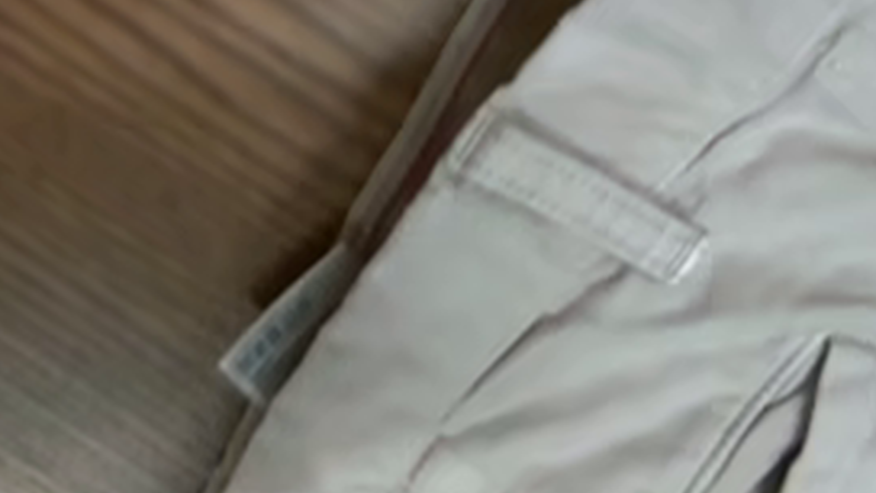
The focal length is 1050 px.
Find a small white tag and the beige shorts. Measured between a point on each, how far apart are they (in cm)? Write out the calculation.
Small white tag: pixel (268, 346), depth ~ 22.5 cm
Beige shorts: pixel (829, 294), depth ~ 22.1 cm
Difference across the image ~ 11.9 cm
Depth difference = 22.5 - 22.1 = 0.4 cm
Total distance = sqrt(difference across the image**2 + depth difference**2) = sqrt(11.9**2 + 0.4**2) = 11.9 cm
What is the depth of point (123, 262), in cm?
22.7
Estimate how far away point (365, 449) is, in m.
0.217
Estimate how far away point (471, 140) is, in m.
0.200
